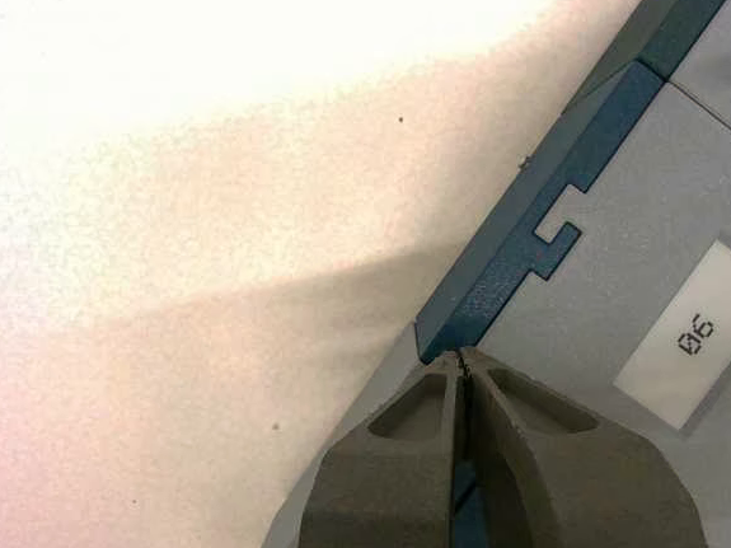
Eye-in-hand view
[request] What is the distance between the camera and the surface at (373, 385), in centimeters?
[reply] 16.0 centimeters
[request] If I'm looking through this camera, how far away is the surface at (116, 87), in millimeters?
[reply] 162 millimeters
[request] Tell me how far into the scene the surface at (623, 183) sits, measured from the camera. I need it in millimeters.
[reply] 136 millimeters
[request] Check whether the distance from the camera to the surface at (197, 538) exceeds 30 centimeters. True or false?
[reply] false
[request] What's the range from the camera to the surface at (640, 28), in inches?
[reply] 5.5 inches
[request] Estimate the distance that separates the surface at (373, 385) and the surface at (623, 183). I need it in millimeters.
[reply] 88 millimeters
